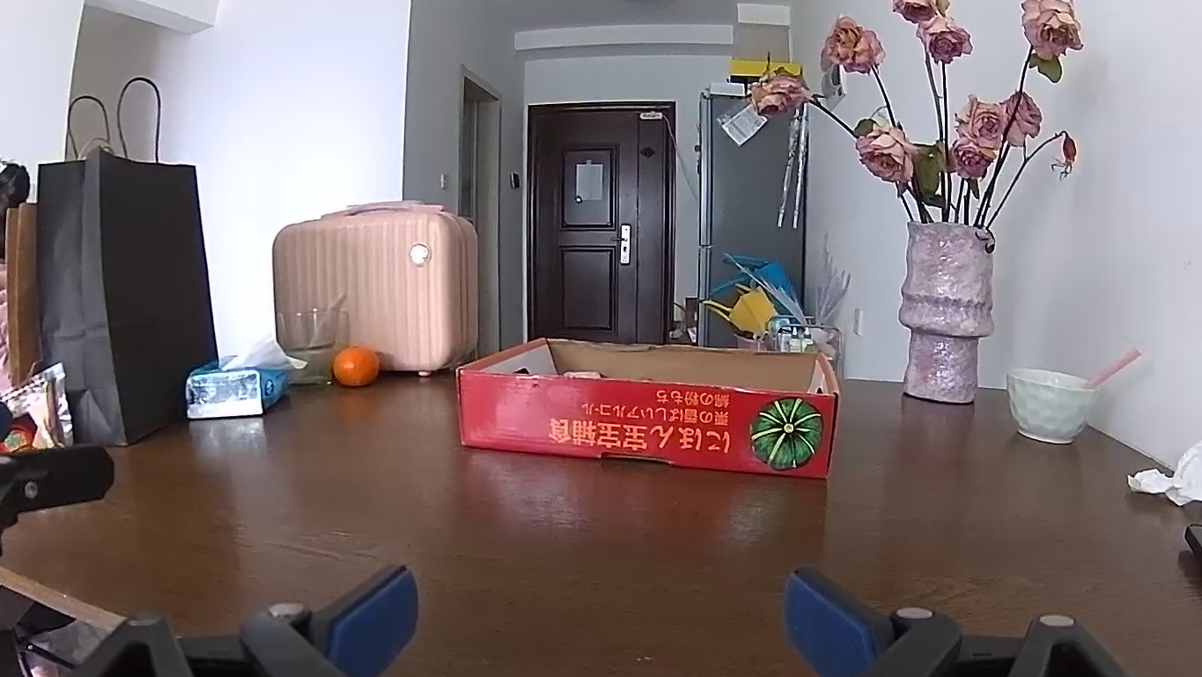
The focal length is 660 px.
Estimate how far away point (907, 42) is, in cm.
140.7
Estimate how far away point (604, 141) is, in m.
4.90
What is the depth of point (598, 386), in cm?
54.2
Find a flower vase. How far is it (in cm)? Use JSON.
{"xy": [944, 323], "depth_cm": 77.3}
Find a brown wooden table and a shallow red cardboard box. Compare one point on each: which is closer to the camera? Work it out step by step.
Brown wooden table: at (601, 535), depth ≈ 41.2 cm
Shallow red cardboard box: at (646, 437), depth ≈ 54.3 cm
Comparison: 41.2 < 54.3
Answer: brown wooden table
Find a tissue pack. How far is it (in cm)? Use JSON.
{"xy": [236, 390], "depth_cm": 68.7}
